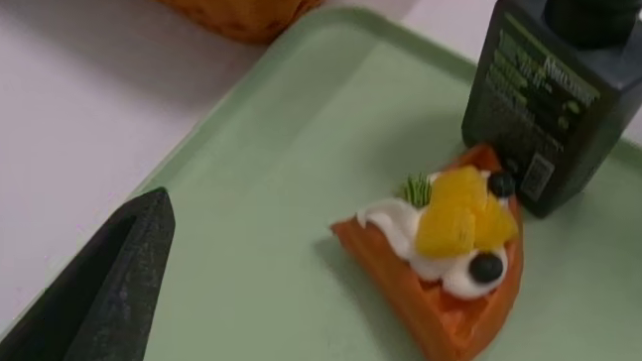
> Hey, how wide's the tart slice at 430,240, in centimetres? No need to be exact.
Probably around 7cm.
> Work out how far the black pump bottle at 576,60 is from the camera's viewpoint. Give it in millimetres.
228mm, roughly.
